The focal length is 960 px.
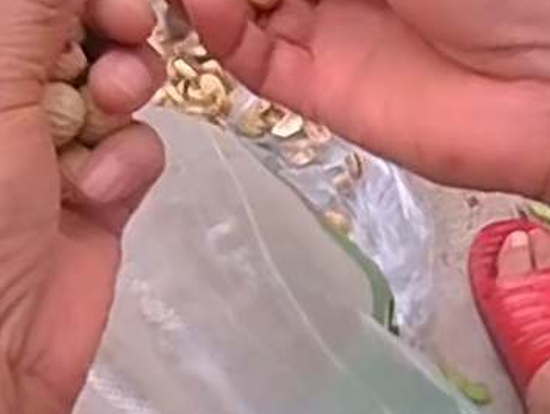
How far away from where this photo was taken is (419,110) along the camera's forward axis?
247 millimetres

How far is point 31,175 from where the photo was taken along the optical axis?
212 millimetres

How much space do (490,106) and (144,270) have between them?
0.297 meters

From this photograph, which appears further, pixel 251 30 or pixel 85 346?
pixel 251 30

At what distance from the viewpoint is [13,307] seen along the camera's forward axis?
8.16 inches

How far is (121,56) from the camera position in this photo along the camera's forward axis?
241 mm

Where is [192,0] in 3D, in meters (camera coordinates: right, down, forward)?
(-0.023, -0.057, 0.263)

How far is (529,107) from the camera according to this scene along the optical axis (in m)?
0.223

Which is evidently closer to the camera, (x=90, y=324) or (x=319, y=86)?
(x=90, y=324)

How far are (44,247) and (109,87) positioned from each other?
4.7 cm

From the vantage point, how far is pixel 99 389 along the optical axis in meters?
0.407

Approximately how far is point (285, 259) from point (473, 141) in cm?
20.7

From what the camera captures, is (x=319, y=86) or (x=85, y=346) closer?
(x=85, y=346)

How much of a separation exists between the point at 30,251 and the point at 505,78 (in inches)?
4.60

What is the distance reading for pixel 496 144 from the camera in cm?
22.9

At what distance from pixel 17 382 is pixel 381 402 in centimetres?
21.5

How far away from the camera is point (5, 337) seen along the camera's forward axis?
8.09 inches

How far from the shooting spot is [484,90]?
231 millimetres

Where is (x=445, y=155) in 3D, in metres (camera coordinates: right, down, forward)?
(0.042, -0.013, 0.241)

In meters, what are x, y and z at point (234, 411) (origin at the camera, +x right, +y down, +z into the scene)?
(-0.018, 0.092, 0.431)

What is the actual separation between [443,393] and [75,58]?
0.689ft
